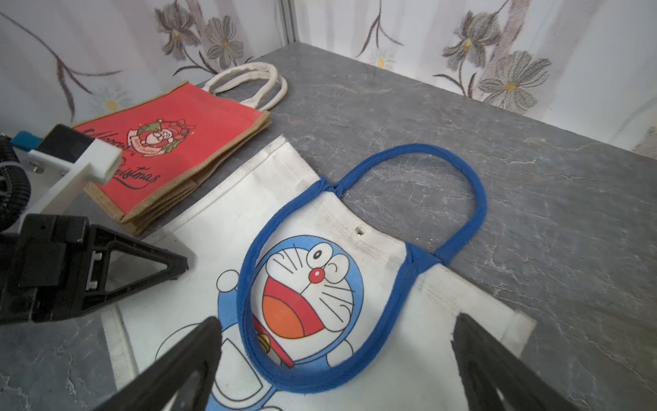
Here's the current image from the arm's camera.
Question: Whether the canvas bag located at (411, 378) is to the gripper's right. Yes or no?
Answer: Yes

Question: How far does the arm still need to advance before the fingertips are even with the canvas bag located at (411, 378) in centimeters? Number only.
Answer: 5

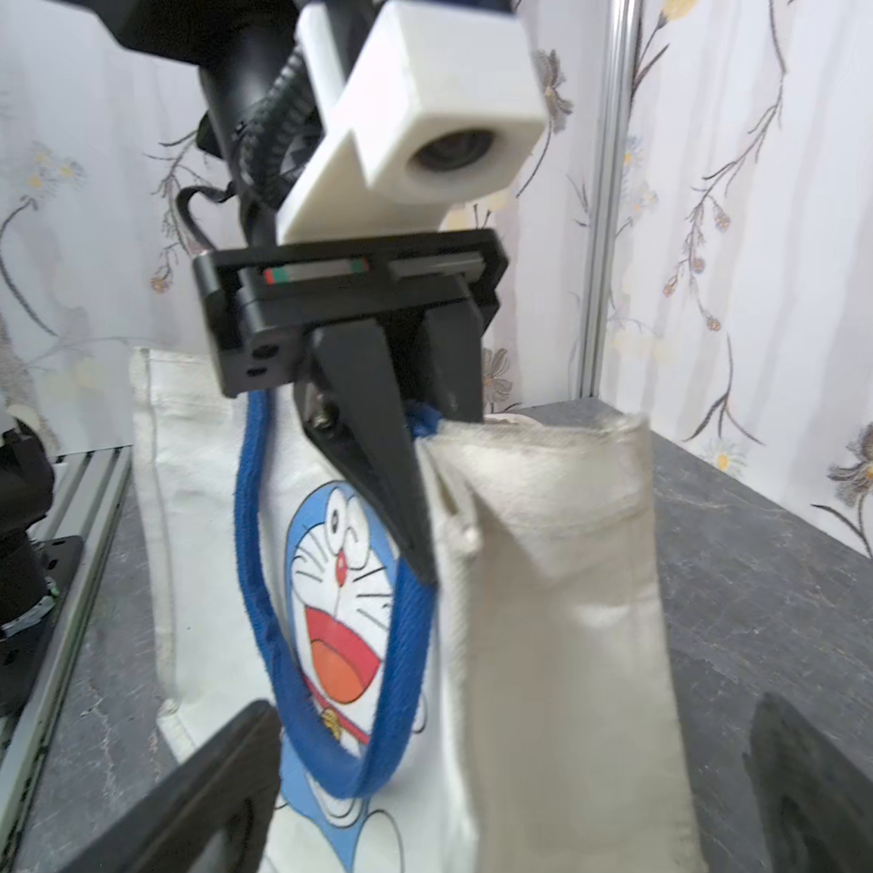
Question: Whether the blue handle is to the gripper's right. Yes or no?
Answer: No

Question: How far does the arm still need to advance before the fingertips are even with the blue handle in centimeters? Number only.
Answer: 5

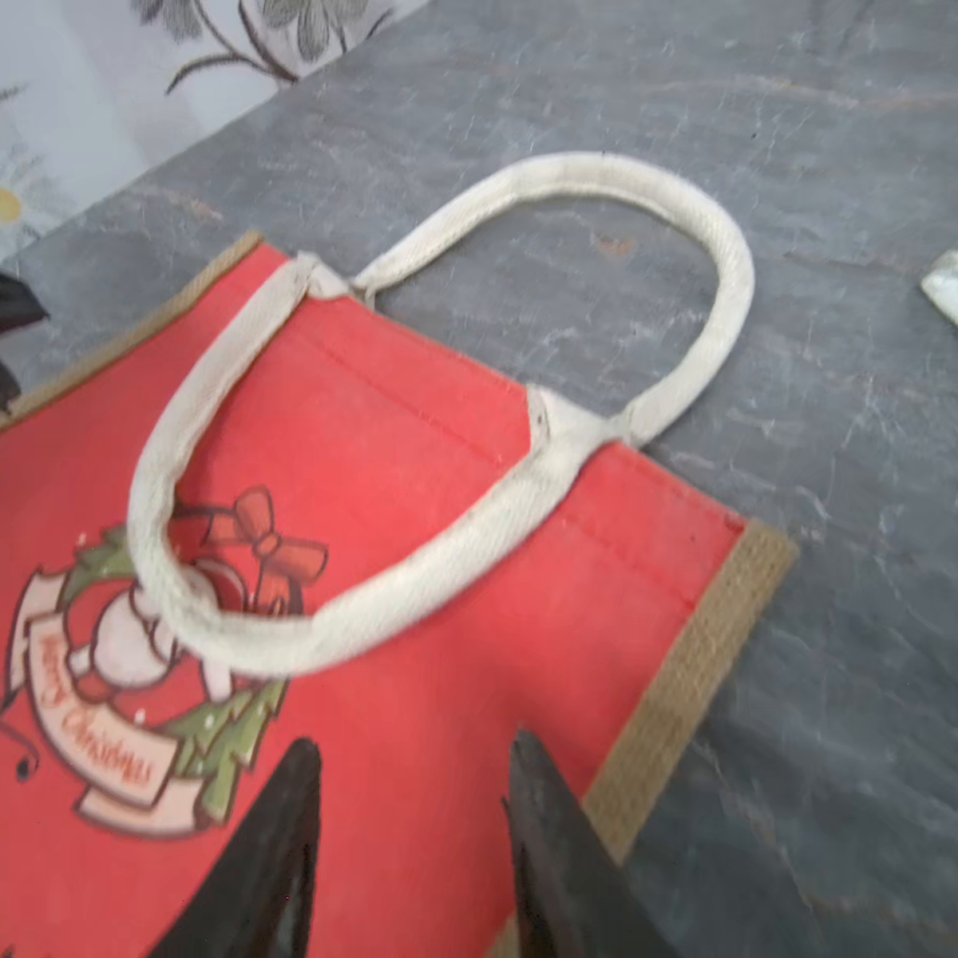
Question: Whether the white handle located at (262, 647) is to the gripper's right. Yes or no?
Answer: No

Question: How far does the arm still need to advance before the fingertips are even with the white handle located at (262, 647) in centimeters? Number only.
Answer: 6

